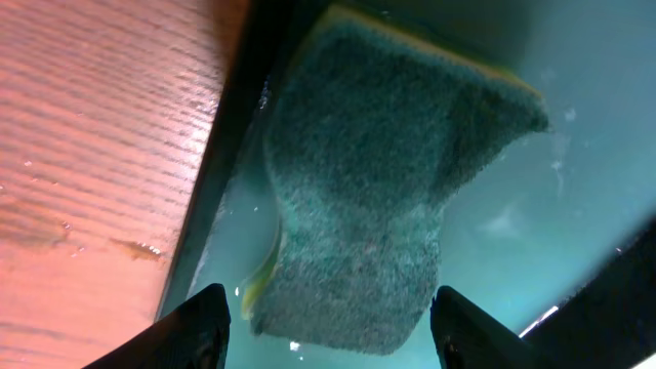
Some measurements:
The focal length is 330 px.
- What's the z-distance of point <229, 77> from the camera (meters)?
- 0.106 m.
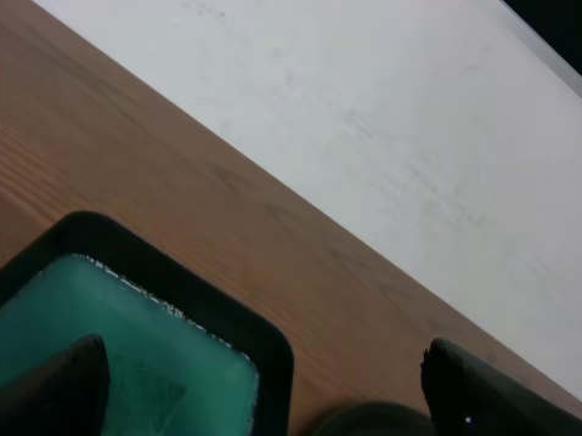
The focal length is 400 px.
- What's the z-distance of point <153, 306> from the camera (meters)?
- 0.293 m.
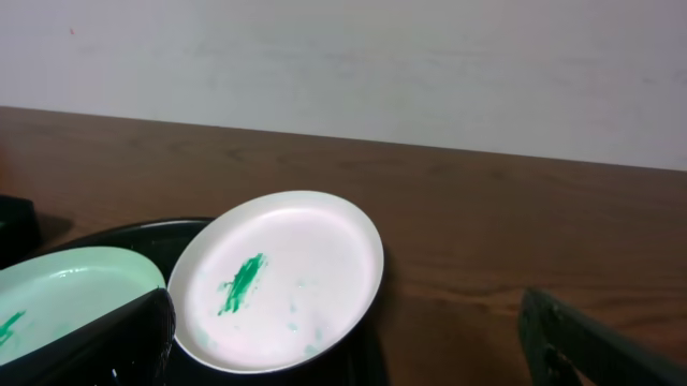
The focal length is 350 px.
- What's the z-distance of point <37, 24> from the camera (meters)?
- 0.665 m.
